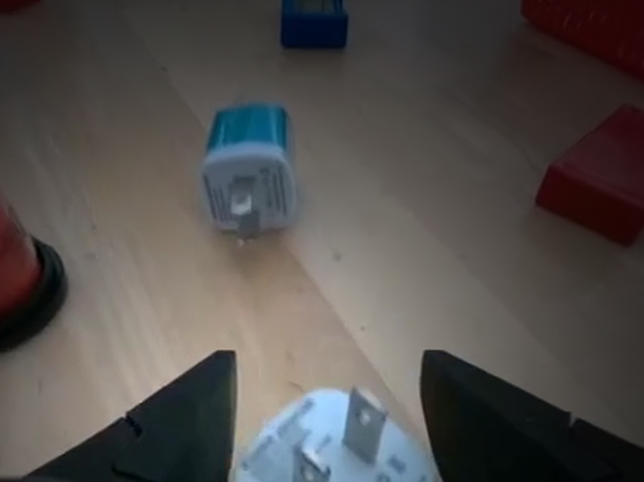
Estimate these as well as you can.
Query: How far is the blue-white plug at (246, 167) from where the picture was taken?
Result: ~163 mm
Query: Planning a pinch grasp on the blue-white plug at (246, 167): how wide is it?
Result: ~29 mm
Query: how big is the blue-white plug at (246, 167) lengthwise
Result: ~45 mm
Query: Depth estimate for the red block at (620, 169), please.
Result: ~178 mm
